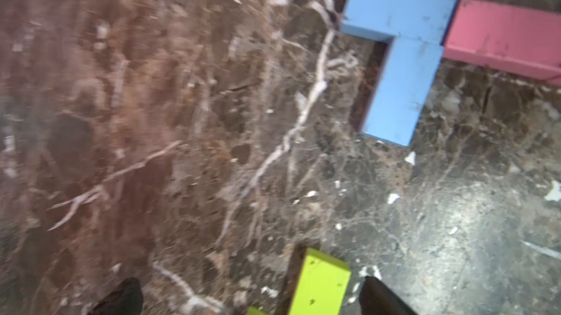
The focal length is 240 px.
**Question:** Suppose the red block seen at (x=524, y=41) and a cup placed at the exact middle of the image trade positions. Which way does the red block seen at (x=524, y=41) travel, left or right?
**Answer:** left

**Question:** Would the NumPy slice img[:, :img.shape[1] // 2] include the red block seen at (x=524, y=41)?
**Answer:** no

